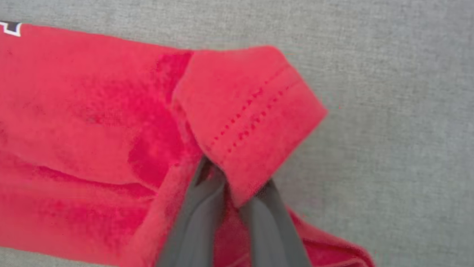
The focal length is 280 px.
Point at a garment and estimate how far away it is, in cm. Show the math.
Position in the image: (39, 98)
Edge pixels: (76, 259), (100, 35)
Size in pixels = √((100 - 76)² + (259 - 35)²) = 225 px
True size ≈ 13.9 cm
Distance from the camera = focal length · true size / size in pixels = 280 · 13.9 / 225 = 17.3 cm
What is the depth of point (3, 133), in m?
0.171
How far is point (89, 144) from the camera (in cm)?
16.3
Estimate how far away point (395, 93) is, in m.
0.146
